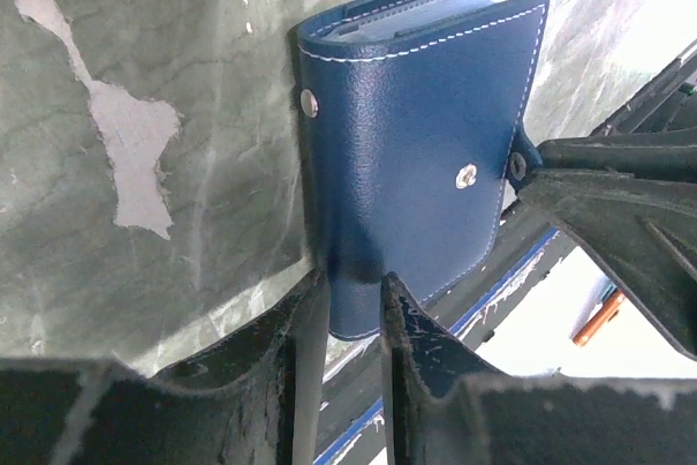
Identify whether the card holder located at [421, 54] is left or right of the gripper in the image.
right
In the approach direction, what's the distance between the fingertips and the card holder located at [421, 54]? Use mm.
around 23 mm
